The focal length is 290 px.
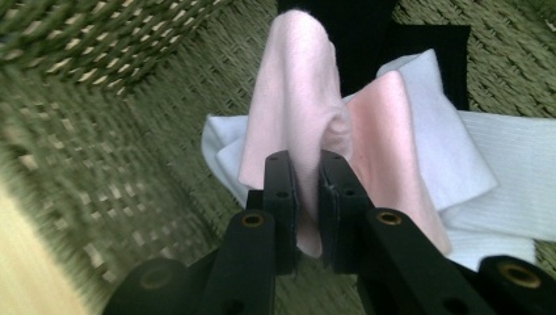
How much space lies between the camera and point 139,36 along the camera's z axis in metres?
0.174

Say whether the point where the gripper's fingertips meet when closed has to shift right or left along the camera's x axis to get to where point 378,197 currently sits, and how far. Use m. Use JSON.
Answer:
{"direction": "right", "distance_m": 0.029}

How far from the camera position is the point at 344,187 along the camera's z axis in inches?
3.25

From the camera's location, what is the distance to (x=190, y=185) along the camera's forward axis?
20.6 cm

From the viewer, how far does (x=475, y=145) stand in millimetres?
153

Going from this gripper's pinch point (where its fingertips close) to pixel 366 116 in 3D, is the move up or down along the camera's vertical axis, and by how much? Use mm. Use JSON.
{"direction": "up", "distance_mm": 26}

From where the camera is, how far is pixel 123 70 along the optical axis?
18.9 centimetres

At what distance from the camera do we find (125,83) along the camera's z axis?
0.657 feet

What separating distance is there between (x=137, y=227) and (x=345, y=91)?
0.140 metres

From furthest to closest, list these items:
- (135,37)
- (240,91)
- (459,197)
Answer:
(240,91) → (135,37) → (459,197)

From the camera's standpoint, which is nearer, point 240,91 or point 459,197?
point 459,197

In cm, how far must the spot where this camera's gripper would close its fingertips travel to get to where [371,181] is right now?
3.0

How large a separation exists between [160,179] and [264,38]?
119 mm

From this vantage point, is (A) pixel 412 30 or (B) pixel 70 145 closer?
(B) pixel 70 145

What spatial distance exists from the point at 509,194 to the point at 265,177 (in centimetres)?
15.7

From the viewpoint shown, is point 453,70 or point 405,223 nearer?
point 405,223

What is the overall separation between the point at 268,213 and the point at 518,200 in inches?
6.56

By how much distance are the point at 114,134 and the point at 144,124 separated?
4.4cm

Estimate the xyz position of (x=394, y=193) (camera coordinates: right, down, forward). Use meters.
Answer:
(0.040, 0.012, 0.096)

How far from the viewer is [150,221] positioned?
14.2 centimetres

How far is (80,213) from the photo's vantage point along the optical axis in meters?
0.109

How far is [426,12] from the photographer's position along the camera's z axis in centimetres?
18.5

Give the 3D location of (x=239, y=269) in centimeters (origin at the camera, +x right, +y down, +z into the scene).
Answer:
(-0.7, 2.2, 5.7)

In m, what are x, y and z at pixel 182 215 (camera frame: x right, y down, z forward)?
(-0.058, 0.035, 0.174)

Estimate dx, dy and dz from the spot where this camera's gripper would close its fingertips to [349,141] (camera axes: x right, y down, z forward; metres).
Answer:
(0.024, -0.016, 0.015)

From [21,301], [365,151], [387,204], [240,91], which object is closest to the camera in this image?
[387,204]

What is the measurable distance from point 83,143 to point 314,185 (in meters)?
0.115
